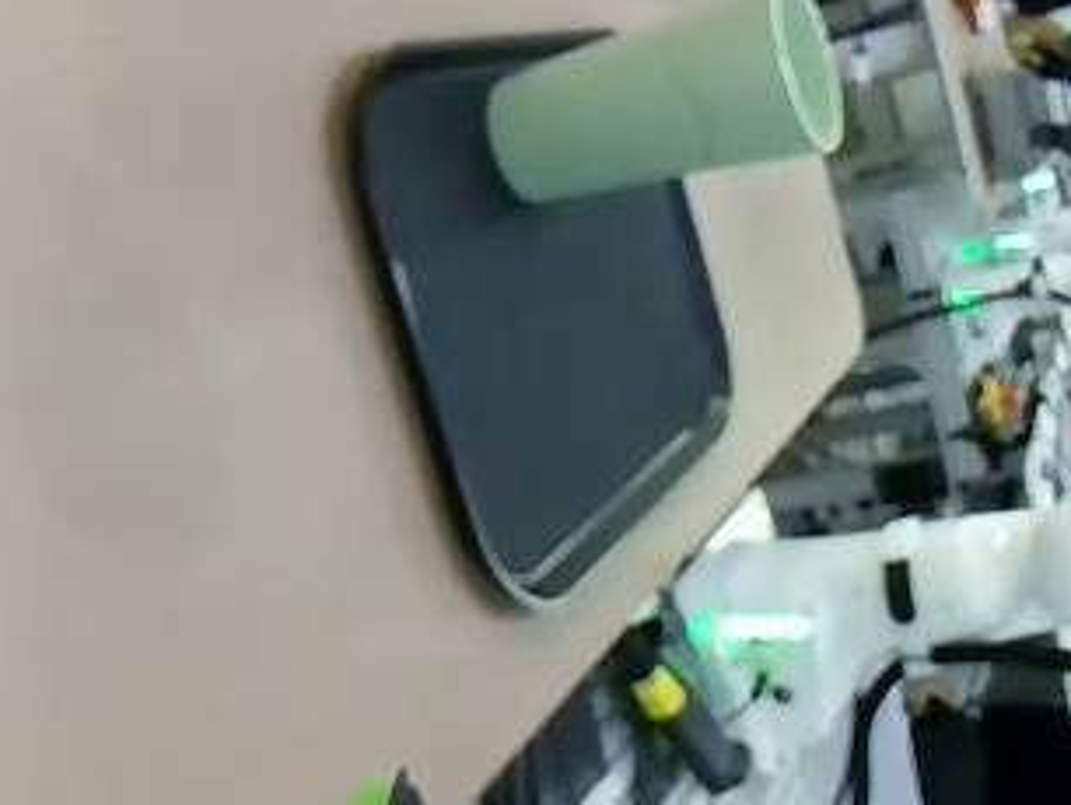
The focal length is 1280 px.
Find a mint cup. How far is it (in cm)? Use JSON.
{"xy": [733, 82], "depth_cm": 56.0}
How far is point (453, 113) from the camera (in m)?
0.595
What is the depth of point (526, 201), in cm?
64.2
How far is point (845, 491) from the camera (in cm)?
280.2
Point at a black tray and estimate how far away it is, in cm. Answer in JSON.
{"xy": [554, 327], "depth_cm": 64.4}
